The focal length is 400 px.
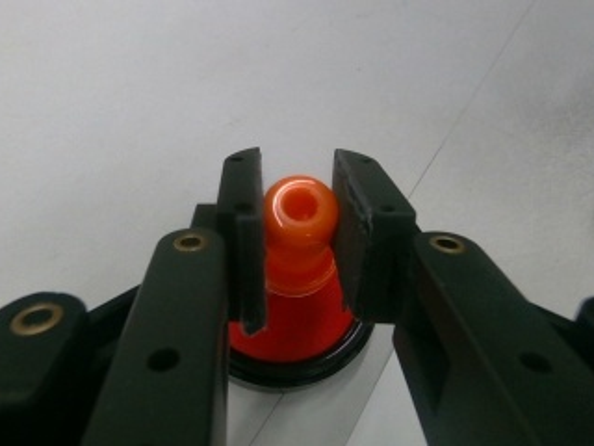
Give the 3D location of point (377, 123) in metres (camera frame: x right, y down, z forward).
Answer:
(0.040, -0.049, 0.203)

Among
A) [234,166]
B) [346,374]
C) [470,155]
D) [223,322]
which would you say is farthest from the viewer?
[470,155]

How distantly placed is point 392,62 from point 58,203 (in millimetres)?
189

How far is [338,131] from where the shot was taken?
19.7cm

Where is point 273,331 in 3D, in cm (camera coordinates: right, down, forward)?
(-0.7, 3.4, 12.5)

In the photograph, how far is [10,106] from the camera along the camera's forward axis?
0.581 ft

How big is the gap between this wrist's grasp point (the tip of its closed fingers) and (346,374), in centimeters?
6.3

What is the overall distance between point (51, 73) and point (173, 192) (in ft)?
0.326

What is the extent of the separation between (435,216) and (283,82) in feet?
0.339

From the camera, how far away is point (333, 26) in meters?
0.247

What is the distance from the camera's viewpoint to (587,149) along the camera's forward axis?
213 millimetres

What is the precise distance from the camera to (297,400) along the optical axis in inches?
4.99

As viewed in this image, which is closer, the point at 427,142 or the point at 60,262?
the point at 60,262

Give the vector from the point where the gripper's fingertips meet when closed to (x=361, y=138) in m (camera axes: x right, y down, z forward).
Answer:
(0.033, -0.036, 0.088)

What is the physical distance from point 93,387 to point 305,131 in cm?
15.6

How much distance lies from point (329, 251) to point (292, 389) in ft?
0.154

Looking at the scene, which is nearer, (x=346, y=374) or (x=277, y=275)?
(x=277, y=275)

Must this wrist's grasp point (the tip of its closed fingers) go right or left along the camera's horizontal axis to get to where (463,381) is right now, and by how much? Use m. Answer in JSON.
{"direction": "right", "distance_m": 0.026}

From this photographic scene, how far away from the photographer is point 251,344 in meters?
0.122

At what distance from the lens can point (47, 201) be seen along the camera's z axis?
0.152 m

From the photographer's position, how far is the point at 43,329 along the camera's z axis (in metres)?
0.054

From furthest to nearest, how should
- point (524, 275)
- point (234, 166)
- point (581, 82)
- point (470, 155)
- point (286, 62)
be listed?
1. point (581, 82)
2. point (286, 62)
3. point (470, 155)
4. point (524, 275)
5. point (234, 166)

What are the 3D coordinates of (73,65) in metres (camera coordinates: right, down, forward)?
(-0.115, -0.080, 0.198)

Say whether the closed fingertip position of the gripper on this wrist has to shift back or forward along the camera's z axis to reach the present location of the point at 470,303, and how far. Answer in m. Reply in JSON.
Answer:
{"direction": "back", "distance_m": 0.047}

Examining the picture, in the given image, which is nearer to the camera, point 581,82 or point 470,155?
point 470,155

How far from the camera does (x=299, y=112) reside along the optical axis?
0.657 ft

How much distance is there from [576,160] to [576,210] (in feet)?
0.112
